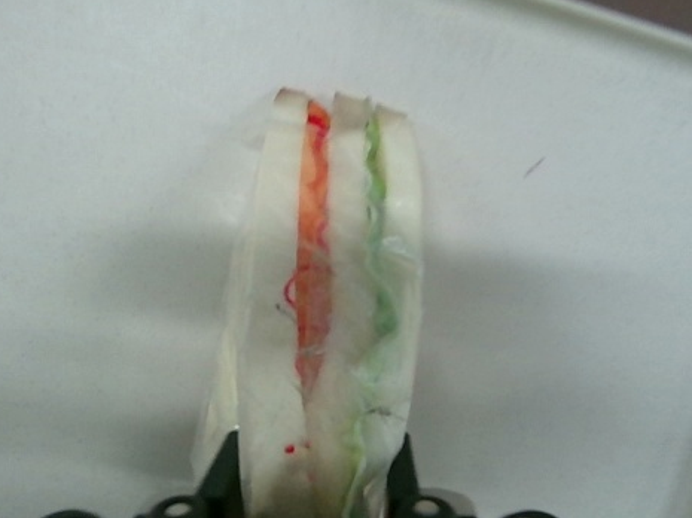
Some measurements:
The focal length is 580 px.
What's the camera's distance to the spot at pixel (x=404, y=448)? Roughly is fine.

about 14cm

From the camera's point of view, is the sandwich at (x=319, y=384) more than 26cm away? Write 1 for yes and 0 for no.

0

At what distance from the camera does the spot at pixel (x=612, y=14) appear? Roughly is fine.

about 20cm

What depth would a depth sensor at the camera report for the spot at pixel (x=389, y=186)? Roughly is fine.

about 15cm

If you measured straight from the spot at pixel (x=457, y=118) to the sandwich at (x=319, y=384) with a ruler, what would you get? Roughly is fine.

about 11cm

I want to know how far the spot at pixel (x=346, y=305) is from the camera. Roughly is fine.

about 14cm

Give me the depth of the spot at pixel (x=398, y=165). Roughly is fine.

about 15cm

